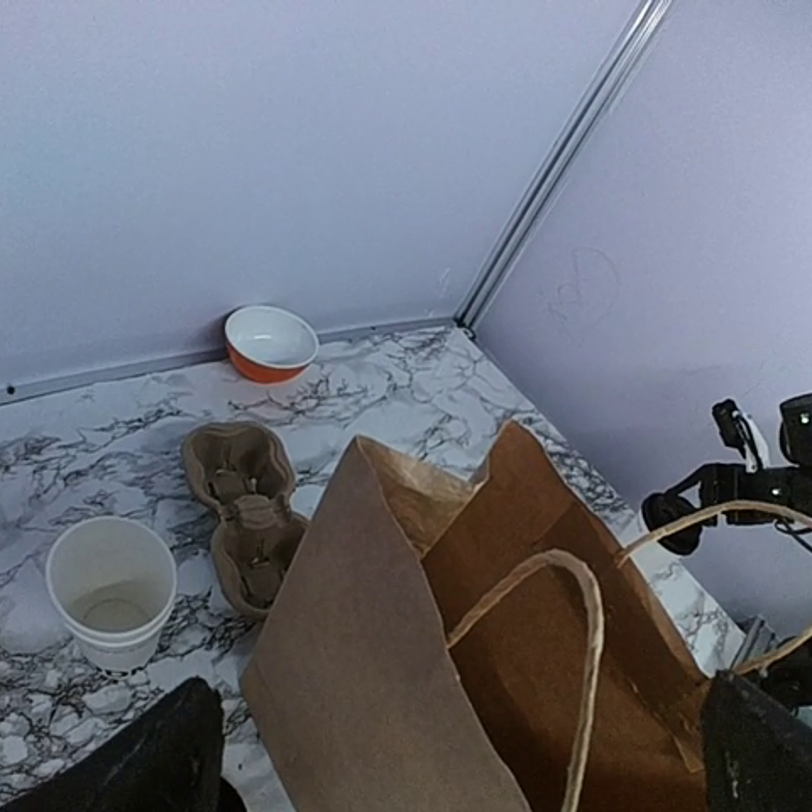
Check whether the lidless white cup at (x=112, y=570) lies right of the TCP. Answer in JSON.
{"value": false}

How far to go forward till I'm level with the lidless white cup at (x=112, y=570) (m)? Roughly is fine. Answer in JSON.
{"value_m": 0.22}

